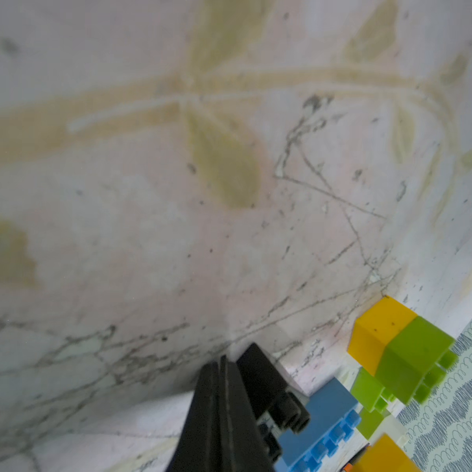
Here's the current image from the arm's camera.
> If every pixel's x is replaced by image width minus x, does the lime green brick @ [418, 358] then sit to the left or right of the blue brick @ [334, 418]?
Left.
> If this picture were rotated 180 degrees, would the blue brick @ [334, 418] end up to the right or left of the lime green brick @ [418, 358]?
Right.
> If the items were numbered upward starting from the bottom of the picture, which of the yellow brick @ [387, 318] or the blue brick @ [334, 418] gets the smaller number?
The blue brick.
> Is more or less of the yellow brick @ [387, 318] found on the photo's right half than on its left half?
More.
